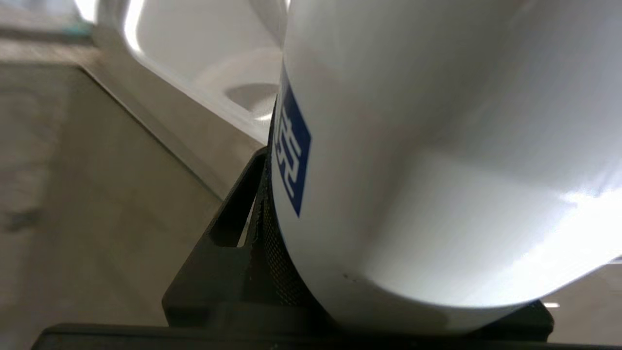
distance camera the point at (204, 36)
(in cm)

~26.1 cm

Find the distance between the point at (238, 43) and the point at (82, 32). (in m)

~0.166 m

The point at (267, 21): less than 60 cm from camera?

yes

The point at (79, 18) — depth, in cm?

~28.1 cm

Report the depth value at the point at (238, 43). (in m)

~0.255 m

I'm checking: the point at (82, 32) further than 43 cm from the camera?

no

